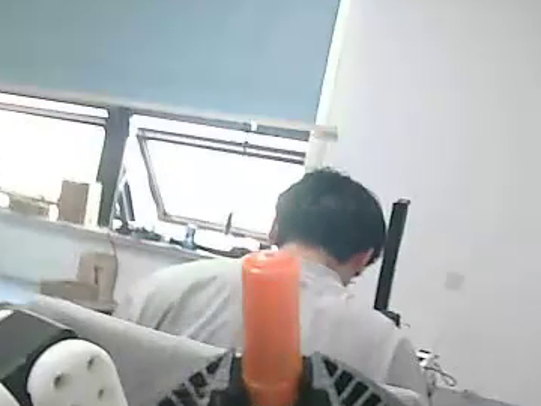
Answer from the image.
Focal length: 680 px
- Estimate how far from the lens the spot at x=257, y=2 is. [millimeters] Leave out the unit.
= 2294
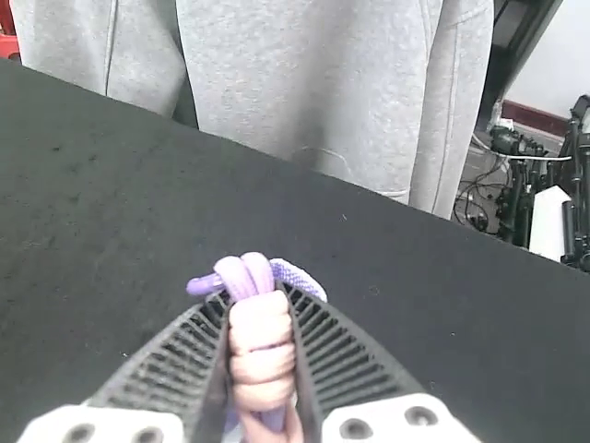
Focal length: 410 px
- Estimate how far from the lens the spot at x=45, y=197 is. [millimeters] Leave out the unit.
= 287
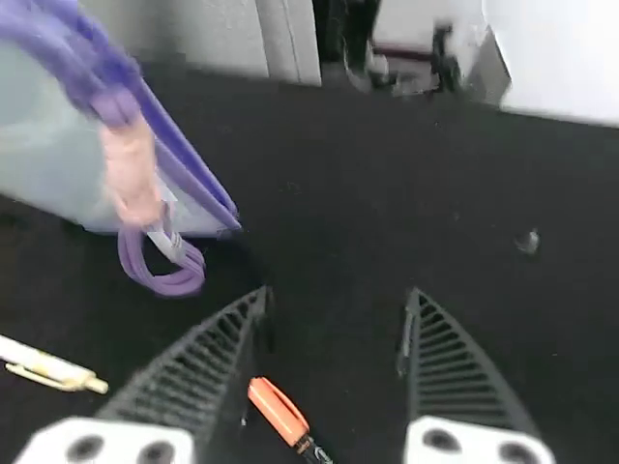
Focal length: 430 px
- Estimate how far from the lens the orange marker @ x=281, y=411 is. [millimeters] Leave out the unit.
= 259
